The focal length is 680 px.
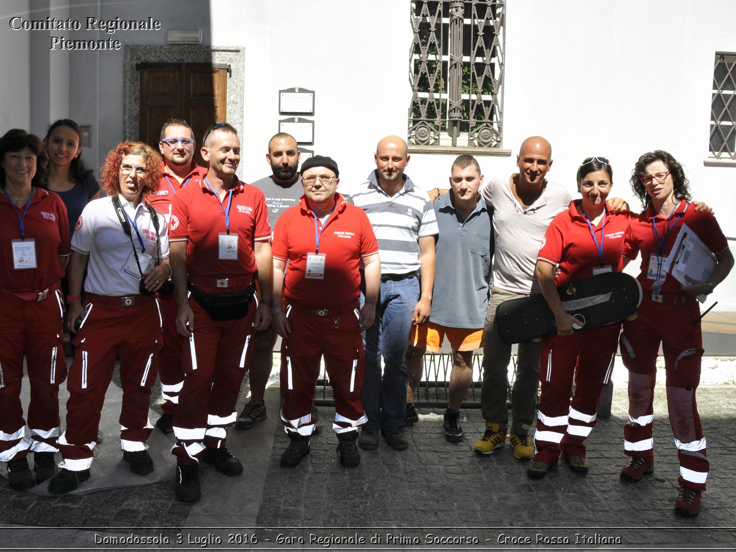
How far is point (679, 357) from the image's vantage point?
13.4ft

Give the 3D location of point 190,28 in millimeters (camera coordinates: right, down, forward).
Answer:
(-2343, -3276, 8968)

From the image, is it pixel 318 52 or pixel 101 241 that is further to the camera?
pixel 318 52

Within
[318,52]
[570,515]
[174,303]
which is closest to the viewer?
[570,515]

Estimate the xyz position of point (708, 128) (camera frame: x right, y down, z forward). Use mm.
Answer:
(4699, -2035, 9458)

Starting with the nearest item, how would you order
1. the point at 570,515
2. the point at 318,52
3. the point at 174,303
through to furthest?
1. the point at 570,515
2. the point at 174,303
3. the point at 318,52

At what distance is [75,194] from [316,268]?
5.93ft

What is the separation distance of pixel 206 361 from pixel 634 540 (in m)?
2.56

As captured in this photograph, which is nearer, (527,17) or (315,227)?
(315,227)

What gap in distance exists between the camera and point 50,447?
160 inches

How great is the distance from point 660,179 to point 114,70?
7448 mm

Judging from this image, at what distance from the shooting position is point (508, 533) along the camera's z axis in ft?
12.1

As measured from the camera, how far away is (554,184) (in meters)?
4.93

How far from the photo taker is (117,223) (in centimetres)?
393

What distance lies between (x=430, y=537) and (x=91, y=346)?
2.16 meters

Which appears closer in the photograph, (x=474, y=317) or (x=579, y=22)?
(x=474, y=317)

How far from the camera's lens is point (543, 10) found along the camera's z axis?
914 centimetres

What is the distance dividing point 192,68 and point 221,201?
571 cm

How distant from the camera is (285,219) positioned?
445 cm

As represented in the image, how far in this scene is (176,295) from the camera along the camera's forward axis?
13.1 ft

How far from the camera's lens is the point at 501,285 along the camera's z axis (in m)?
4.87

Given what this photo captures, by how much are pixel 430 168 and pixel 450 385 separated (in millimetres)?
4654

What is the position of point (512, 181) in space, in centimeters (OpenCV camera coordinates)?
(104, -68, 494)
